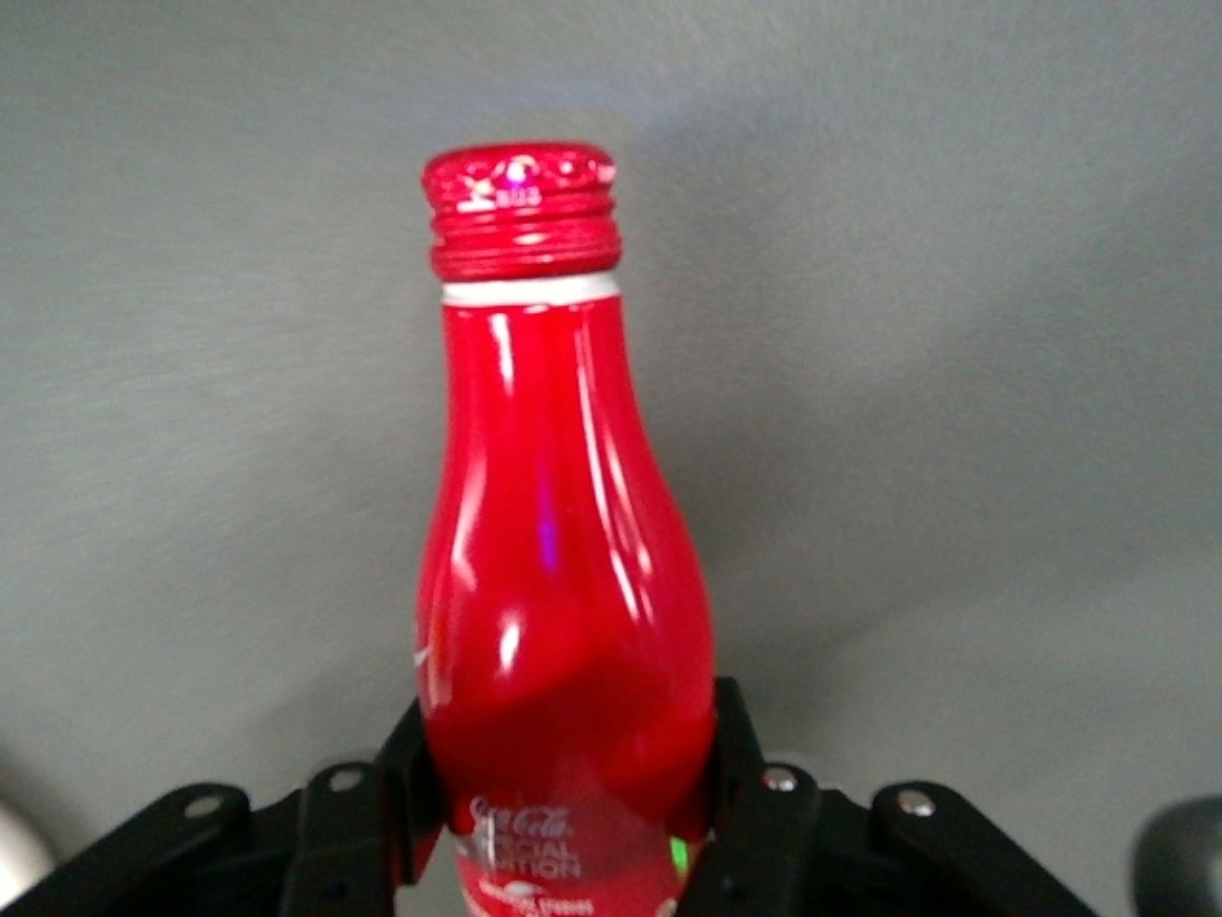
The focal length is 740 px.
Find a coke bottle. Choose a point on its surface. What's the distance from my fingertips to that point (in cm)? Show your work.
Where the fingertips would meet: pixel (573, 712), depth ≈ 15.5 cm
Coke bottle: pixel (566, 635), depth ≈ 11.1 cm
Ahead = object depth − fingertip depth = 11.1 − 15.5 = -4.4 cm
Right of the fingertips ≈ 0.2 cm
Down from the fingertips ≈ -2.7 cm
Distance = √(ahead² + right² + down²) = √((-4.4)² + 0.2² + (-2.7)²) = 5.2 cm
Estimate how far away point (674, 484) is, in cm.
16.9
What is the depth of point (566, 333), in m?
0.107
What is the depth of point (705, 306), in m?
0.159
